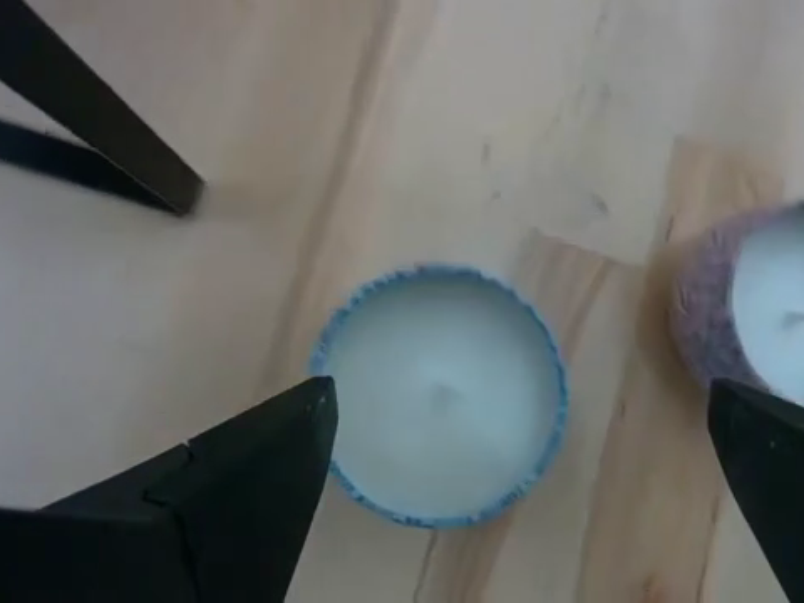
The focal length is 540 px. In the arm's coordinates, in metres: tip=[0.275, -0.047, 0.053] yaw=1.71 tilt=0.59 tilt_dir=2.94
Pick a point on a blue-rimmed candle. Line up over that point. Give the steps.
Blue-rimmed candle: at (438, 394)
Where the gripper would land: (504, 404)
Gap right in the image ≈ -0.016 m
Gap up in the image ≈ 0.002 m
Image right, in the arm's axes = (cos(yaw), sin(yaw)) = (cos(1.71), sin(1.71)) = (-0.139, 0.990)
Image up, in the arm's axes = (-sin(yaw), cos(yaw)) = (-0.990, -0.139)
Move = gap right × image right + gap up × image up = -0.016 × (-0.139, 0.990) + 0.002 × (-0.990, -0.139) = (0.000, -0.016) m
Goal = tip + move = (0.275, -0.047) + (0.000, -0.016) = (0.275, -0.063) m
Distance to move = √(0.000² + (-0.016)²) = 0.016 m
Lined up before moving (within 0.02 m)? 0.016 < 0.02, so yes
